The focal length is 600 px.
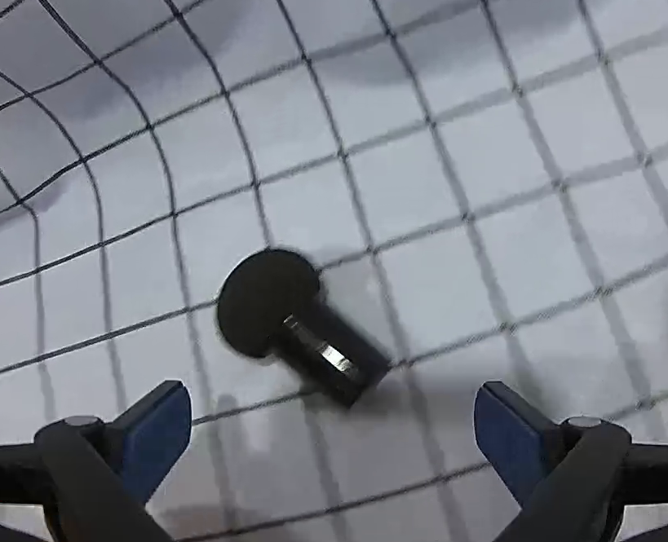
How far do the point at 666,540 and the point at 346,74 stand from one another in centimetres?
20.4

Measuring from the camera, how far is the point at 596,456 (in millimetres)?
81

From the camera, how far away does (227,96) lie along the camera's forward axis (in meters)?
0.233

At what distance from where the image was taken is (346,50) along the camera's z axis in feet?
0.731

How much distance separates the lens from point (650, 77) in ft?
0.669

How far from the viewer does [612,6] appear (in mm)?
206

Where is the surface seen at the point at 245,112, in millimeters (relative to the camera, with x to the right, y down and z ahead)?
(-35, -63, 234)

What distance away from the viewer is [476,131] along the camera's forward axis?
219 millimetres

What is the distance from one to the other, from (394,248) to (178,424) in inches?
4.47

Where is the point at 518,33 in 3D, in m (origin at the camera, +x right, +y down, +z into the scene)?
(0.071, -0.091, 0.215)

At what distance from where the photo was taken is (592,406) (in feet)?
0.584

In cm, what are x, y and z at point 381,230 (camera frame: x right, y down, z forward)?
(1.7, -1.4, 21.6)

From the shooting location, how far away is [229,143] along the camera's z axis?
0.236 m

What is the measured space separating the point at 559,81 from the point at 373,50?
7.3cm

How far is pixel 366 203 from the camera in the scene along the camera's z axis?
0.723 ft
